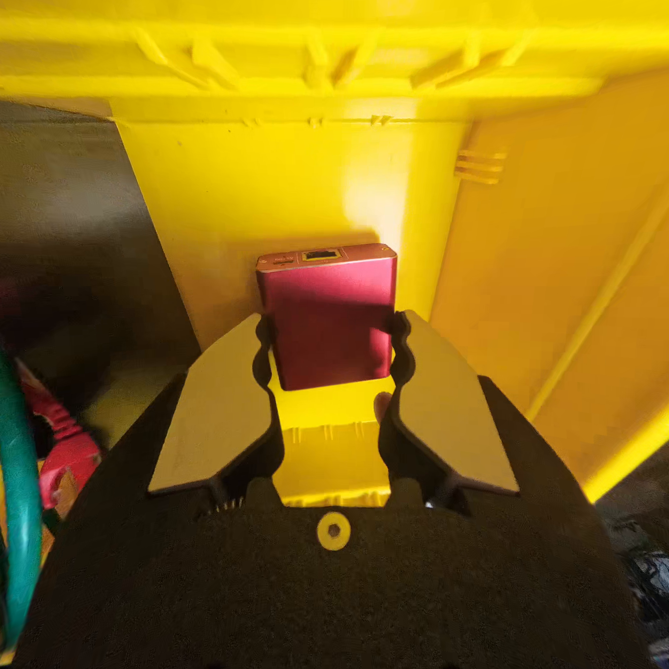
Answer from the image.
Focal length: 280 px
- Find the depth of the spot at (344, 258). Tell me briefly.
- About 0.116 meters from the camera.
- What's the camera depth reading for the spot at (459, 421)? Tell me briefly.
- Roughly 0.075 meters from the viewpoint.
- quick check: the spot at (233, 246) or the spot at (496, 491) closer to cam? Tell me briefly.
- The spot at (496, 491) is nearer.
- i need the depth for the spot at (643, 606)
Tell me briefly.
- It's roughly 3.054 meters from the lens.
